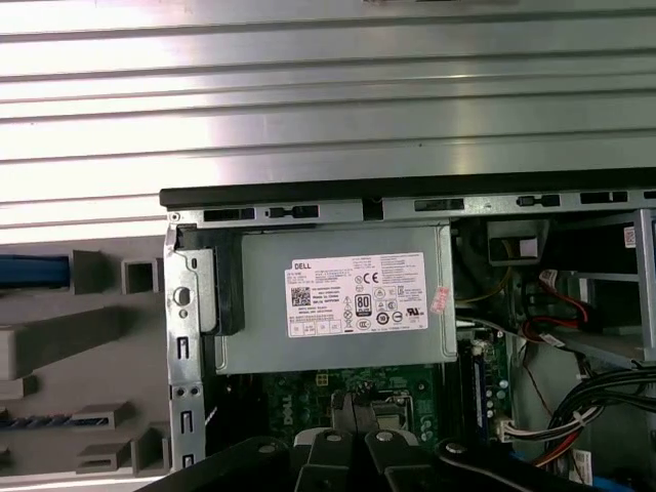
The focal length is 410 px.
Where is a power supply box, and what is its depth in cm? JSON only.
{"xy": [338, 296], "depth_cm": 22.3}
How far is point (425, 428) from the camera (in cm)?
36.1
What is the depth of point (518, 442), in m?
0.339
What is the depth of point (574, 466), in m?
0.322
